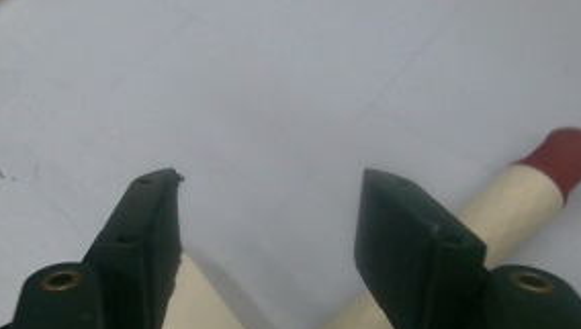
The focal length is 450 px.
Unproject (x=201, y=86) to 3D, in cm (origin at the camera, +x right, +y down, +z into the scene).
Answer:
(-4.7, -4.1, 23.2)

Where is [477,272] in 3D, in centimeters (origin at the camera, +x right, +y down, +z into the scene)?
(3.0, 1.7, 7.4)

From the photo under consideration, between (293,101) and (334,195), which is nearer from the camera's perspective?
(334,195)

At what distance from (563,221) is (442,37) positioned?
108 mm

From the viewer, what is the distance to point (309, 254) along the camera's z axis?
0.592 feet

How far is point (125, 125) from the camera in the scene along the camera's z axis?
0.719 feet

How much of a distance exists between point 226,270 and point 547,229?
0.416 feet

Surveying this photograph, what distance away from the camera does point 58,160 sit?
208 mm

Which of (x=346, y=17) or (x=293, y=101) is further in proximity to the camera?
(x=346, y=17)

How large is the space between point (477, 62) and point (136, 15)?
191 millimetres

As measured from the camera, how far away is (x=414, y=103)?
8.72 inches

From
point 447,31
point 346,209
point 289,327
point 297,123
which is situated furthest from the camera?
point 447,31

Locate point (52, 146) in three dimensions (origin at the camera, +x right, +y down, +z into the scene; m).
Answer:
(-0.121, -0.010, 0.213)

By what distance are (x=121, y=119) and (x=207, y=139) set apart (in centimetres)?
4.9

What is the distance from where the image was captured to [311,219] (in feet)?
0.62

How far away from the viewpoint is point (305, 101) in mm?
224

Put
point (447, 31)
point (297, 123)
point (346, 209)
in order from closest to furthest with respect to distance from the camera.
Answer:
point (346, 209) → point (297, 123) → point (447, 31)

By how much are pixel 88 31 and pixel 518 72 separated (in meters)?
0.23

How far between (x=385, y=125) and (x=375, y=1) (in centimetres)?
8.7

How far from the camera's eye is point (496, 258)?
0.17m

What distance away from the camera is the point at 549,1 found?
25.5 centimetres

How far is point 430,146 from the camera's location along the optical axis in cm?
20.8
